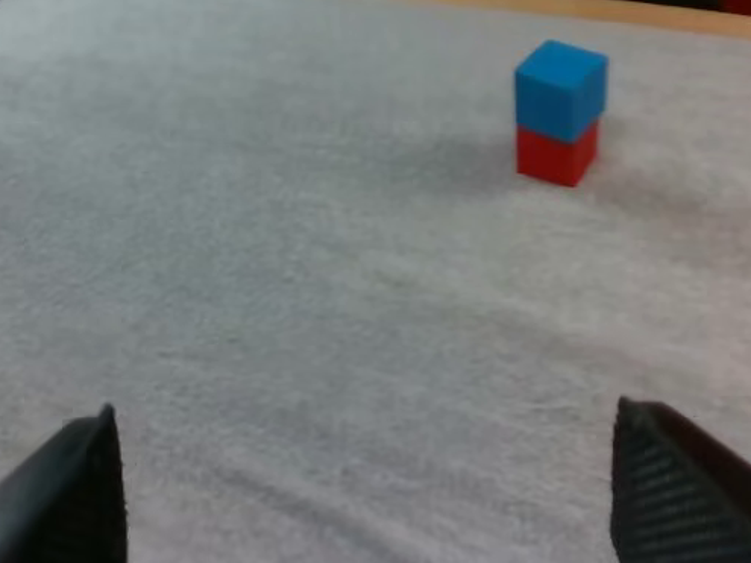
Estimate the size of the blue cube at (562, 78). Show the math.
True span ≈ 5.5 cm
Edges: (547, 135), (572, 46)
Span in the image = sqrt((572 - 547)^2 + (135 - 46)^2) = 92 px
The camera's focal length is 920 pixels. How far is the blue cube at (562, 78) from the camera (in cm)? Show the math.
Distance from the camera = focal length * true span / span in the image = 920 * 5.5 / 92 = 55.0 cm
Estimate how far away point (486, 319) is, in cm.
51.4
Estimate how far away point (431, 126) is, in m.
0.648
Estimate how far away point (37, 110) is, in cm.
74.4
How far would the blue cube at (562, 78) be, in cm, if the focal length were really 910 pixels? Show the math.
Distance from the camera = focal length * true span / span in the image = 910 * 5.5 / 92 = 54.4 cm
